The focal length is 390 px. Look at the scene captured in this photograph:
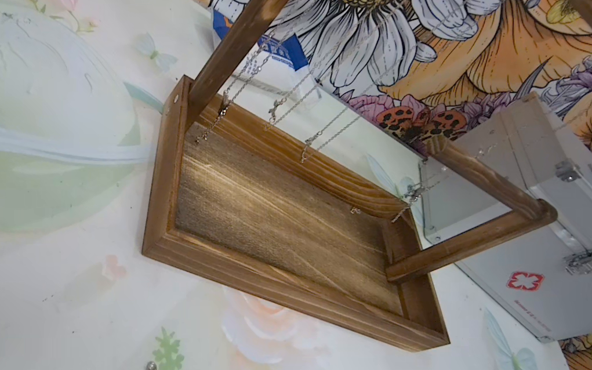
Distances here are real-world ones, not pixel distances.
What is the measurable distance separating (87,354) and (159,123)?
0.633 ft

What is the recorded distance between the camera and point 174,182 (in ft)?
0.86

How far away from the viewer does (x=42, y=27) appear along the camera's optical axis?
286 mm

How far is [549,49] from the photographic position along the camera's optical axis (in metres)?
0.64

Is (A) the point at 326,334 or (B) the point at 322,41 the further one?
(B) the point at 322,41

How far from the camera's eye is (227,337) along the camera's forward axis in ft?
0.89

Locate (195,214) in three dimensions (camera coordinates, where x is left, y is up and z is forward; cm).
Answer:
(8.2, -2.2, 30.2)

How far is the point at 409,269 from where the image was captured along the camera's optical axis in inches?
17.26

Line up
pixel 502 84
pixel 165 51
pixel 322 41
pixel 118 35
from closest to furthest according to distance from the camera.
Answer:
1. pixel 118 35
2. pixel 165 51
3. pixel 322 41
4. pixel 502 84

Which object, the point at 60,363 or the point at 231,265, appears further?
the point at 231,265

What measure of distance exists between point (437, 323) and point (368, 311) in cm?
10.2

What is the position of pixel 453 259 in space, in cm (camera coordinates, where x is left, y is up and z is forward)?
(-14.1, -6.8, 41.7)

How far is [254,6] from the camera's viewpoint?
0.27 meters

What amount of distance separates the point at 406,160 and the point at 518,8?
213 mm

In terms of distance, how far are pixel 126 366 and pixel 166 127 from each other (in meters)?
0.18

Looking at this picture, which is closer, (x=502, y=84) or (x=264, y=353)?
(x=264, y=353)

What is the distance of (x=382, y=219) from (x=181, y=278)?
29.2 cm

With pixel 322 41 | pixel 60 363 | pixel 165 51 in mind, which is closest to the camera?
pixel 60 363

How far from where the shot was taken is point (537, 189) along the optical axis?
50.5cm

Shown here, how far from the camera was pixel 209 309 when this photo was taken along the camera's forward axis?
272mm

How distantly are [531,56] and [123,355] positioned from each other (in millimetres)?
646

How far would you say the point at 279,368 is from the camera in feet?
0.96

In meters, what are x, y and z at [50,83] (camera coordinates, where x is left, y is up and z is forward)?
(0.186, 0.073, 0.267)
